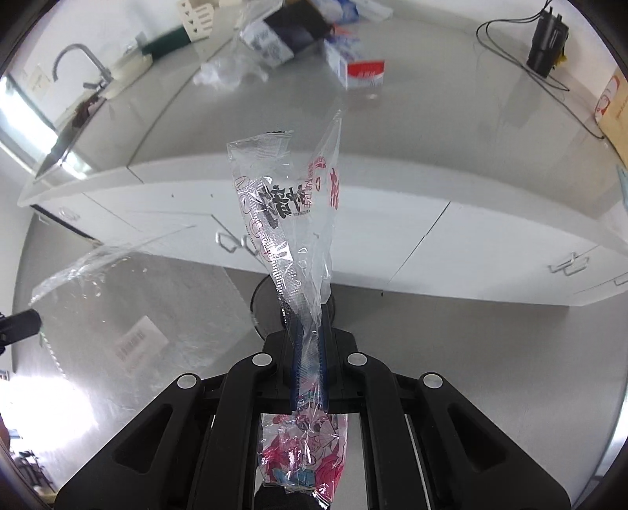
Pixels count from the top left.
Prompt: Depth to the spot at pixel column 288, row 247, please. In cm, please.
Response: 9.5 cm

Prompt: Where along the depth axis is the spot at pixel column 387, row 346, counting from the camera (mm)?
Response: 854 mm

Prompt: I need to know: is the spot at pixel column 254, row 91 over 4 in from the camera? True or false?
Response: true

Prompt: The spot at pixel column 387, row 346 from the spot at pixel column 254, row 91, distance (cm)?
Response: 89.8 cm

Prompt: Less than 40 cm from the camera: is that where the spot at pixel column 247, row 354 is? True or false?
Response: false

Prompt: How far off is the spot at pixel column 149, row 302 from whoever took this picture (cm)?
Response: 102.2 cm

